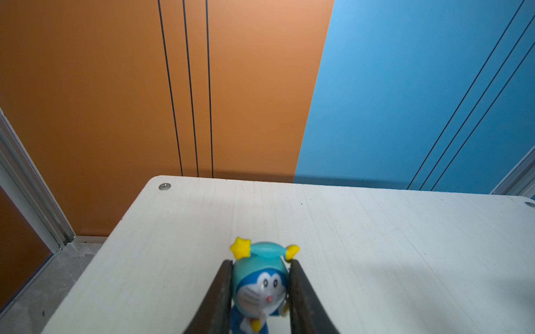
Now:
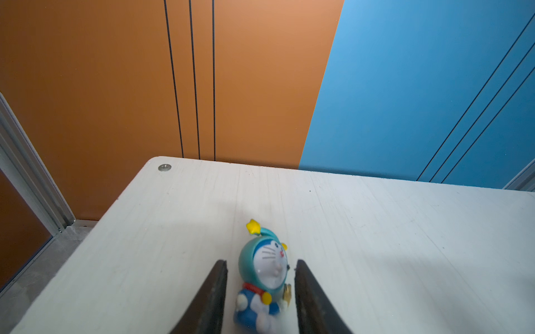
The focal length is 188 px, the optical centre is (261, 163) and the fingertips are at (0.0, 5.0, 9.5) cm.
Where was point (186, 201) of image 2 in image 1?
[186, 219]
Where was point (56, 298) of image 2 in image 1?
[70, 314]
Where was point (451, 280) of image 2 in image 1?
[431, 284]
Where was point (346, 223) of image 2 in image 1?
[335, 234]
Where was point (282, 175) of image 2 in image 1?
[276, 189]
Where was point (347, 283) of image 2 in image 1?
[334, 291]
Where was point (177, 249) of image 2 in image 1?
[178, 265]
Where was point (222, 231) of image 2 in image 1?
[219, 245]
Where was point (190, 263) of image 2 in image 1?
[190, 278]
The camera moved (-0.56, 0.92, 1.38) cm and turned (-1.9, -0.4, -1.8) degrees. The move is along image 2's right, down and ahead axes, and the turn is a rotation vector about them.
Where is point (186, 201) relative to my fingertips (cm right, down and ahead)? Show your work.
Same point in image 1: (186, 219)
Lens distortion: small
Without the rotation = (186, 219) rotated by (1.9, 0.4, 1.8) degrees = (187, 210)
Shift in y = 210 - 201 = 9 px, too small to triangulate
Depth by eye ≈ 15.8 cm
Right of the camera ≈ -6.3 cm
Down from the camera ≈ 3.0 cm
Offset = (right, down, depth) - fingertips = (-6.3, 3.0, 15.8) - (0.0, 5.0, 9.5) = (-6.3, -2.0, 6.3) cm
Between the fingers? no
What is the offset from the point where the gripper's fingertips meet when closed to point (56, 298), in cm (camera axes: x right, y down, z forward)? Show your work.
Same point in image 1: (70, 314)
Lens distortion: small
Without the rotation = (70, 314) rotated by (1.9, 0.4, 1.8) degrees = (73, 297)
Shift in x = 73 - 56 = 17 px
Pixels from centre = 73 - 261 = -188 px
Depth = (focal length × move right - pixels from centre × move ahead) / shift = (188 × (-0.56) - (-188) × 1.38) / 17 = (-105.28 - (-259.44)) / 17 = 154.16 / 17 = 9.1 cm
Right of the camera ≈ -9.9 cm
Down from the camera ≈ 6.1 cm
Offset = (right, down, depth) - fingertips = (-9.9, 6.1, 9.1) - (0.0, 5.0, 9.5) = (-9.9, 1.1, -0.4) cm
Between the fingers? no
